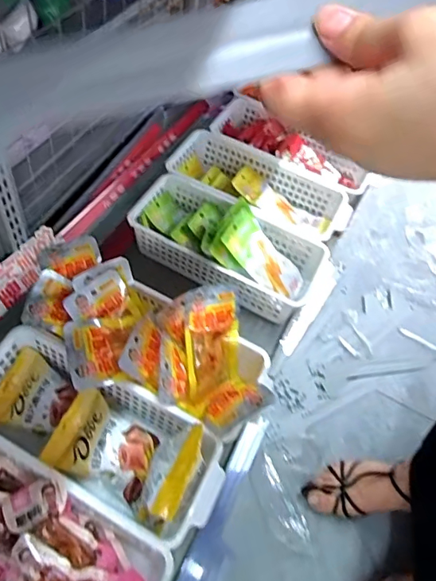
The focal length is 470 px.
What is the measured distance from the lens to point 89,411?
56.4 cm

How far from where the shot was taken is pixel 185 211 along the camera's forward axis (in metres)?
0.767

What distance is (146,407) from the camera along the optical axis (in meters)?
0.584

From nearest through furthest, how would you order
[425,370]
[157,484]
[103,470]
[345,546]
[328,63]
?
[328,63], [157,484], [103,470], [345,546], [425,370]

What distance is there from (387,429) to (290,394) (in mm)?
195

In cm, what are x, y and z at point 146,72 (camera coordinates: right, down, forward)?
(-3.3, -10.2, 21.0)

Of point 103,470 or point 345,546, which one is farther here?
point 345,546

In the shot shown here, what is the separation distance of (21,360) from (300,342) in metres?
0.615

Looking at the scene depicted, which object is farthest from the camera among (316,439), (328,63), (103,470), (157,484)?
(316,439)

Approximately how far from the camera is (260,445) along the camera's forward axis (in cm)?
91.8

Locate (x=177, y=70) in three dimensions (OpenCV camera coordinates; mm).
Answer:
(-19, -104, 212)

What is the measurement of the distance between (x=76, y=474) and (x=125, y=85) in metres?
0.474

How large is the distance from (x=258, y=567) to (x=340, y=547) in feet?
0.453

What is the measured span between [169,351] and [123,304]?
0.089 meters

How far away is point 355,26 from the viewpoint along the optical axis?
0.200 metres

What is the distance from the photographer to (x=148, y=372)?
22.49 inches

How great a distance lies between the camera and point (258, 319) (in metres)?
0.732

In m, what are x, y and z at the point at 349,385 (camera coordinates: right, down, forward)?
(0.266, 0.189, 1.016)

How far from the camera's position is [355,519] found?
86.4 cm

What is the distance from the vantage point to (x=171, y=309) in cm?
60.4

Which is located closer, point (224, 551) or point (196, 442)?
point (196, 442)

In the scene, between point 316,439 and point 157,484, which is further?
point 316,439

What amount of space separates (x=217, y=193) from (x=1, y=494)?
509mm
